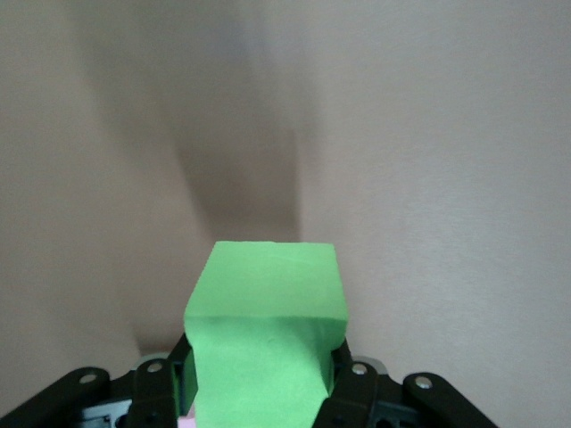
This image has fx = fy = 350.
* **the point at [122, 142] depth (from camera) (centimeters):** 24
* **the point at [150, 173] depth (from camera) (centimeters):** 24
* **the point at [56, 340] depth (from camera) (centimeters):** 31
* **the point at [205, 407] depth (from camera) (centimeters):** 13
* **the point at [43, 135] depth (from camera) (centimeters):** 25
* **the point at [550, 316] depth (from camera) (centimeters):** 24
